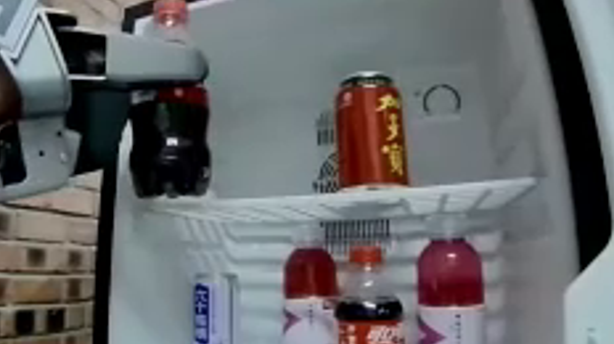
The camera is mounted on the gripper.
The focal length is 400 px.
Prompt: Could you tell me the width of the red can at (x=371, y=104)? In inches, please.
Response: 2.4 inches

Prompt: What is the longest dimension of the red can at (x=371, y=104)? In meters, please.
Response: 0.107 meters

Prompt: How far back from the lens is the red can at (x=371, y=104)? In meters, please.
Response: 0.359 meters

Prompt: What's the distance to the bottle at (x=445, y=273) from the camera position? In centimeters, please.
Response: 35.0 centimeters

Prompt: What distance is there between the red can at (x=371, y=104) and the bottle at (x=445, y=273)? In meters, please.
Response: 0.171 meters

